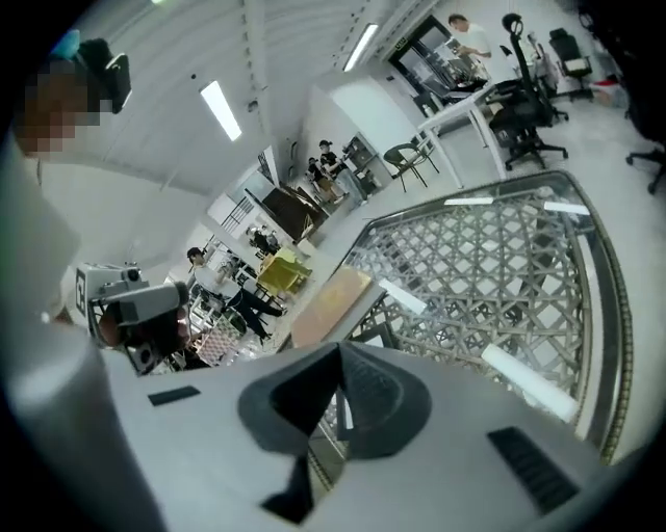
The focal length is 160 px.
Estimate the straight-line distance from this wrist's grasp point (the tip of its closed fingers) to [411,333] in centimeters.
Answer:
17.4

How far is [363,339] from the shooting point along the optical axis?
27.6 cm

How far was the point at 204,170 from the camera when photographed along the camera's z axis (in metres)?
2.202

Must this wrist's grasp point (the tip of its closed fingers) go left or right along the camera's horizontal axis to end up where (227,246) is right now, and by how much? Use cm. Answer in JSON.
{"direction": "left", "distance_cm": 261.7}

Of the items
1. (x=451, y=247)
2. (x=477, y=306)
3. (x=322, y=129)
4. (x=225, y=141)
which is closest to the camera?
(x=477, y=306)

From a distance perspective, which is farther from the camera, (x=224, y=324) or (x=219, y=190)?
(x=219, y=190)

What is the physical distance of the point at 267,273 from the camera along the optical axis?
81.55 inches

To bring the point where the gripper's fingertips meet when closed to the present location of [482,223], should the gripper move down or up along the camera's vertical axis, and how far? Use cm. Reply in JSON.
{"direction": "up", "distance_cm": 13.0}

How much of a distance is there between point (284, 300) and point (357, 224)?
200.2 centimetres

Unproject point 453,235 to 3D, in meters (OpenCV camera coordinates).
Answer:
(0.234, -0.059, 0.277)

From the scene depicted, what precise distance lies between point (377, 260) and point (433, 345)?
27.0 centimetres

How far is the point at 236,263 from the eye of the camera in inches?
124.06

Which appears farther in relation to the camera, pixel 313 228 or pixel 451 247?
pixel 313 228

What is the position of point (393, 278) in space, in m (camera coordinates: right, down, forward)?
(0.119, 0.032, 0.329)

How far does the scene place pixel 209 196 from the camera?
2847mm

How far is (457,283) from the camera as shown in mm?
214

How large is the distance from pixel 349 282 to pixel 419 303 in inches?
5.81

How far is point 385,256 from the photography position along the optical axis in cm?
40.9

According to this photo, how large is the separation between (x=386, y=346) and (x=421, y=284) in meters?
0.127

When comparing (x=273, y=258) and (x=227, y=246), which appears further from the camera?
(x=227, y=246)

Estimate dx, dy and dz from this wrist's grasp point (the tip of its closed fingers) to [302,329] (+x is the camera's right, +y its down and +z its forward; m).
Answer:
(-0.075, 0.095, 0.226)

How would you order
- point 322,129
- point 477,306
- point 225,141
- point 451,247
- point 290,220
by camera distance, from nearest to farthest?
1. point 477,306
2. point 451,247
3. point 225,141
4. point 322,129
5. point 290,220

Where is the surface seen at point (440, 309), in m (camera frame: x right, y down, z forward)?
(0.155, 0.069, 0.211)

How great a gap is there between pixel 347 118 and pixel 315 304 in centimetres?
378.7

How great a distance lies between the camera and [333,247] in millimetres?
2901

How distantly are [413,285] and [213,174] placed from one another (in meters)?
4.084

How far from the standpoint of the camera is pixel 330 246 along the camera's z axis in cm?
309.4
